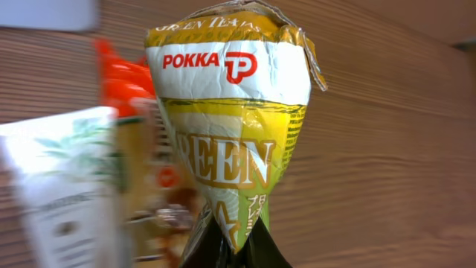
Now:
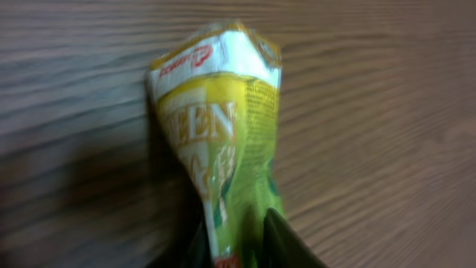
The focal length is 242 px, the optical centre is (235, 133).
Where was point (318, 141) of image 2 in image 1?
[351, 214]
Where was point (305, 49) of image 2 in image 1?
[349, 161]
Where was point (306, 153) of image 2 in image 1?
[344, 220]
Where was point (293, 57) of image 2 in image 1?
[342, 164]
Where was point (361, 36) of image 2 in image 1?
[382, 157]
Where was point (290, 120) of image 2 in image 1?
[337, 198]
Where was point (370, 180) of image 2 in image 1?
[381, 248]
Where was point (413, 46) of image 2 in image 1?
[417, 167]
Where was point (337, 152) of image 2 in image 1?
[362, 224]
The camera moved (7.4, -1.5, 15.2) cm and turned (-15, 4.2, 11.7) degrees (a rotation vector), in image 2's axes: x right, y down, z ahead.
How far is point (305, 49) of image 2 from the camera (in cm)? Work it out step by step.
In image 1: (349, 161)
Lens distortion: small
Without the rotation = (349, 161) rotated by (15, -4.2, -11.7) degrees = (326, 76)
Parallax in y = 76 - 49 = 27 px
Pixels from centre = 76 - 133 = -57 px
Depth = (focal length * move down - pixels from centre * move ahead) / parallax = (242 * (-1.5) - (-57) * 15.2) / 27 = (-363 - (-866.4)) / 27 = 503.4 / 27 = 18.6 cm
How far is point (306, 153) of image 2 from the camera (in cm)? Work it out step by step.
In image 1: (344, 220)
Lens distortion: small
Without the rotation = (344, 220) rotated by (15, -4.2, -11.7) degrees = (327, 132)
Parallax in x = 327 - 306 = 21 px
Pixels from centre = 327 - 235 = 92 px
Depth = (focal length * move right - pixels from centre * move ahead) / parallax = (242 * 7.4 - 92 * 15.2) / 21 = (1790.8 - 1398.4) / 21 = 392.4 / 21 = 18.7 cm
